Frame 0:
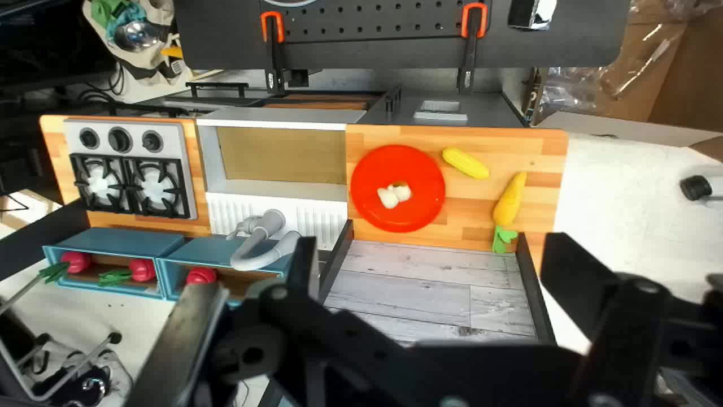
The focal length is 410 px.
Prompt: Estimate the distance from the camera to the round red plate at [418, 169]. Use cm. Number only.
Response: 76.0

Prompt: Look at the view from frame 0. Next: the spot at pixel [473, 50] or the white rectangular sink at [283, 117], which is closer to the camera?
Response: spot at pixel [473, 50]

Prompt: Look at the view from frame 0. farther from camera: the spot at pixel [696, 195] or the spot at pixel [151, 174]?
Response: spot at pixel [696, 195]

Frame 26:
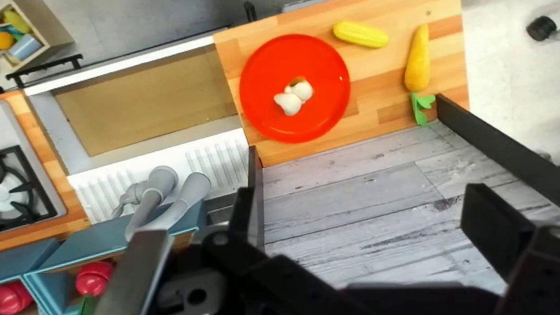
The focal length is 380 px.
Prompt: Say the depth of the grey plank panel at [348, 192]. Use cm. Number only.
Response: 52.6

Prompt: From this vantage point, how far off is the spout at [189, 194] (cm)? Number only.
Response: 51.6

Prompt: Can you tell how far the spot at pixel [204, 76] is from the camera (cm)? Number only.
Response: 70.6

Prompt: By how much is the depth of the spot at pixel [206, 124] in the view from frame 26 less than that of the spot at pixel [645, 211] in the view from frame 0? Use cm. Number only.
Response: 55.8

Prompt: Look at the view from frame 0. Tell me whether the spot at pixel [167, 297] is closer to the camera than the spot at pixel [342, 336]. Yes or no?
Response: no

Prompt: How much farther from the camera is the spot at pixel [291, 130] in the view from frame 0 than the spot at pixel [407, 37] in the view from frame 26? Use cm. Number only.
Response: 30.4

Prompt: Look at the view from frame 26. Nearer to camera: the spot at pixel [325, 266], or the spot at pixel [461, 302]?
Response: spot at pixel [461, 302]

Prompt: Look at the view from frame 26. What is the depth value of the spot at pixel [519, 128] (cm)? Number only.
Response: 130.5

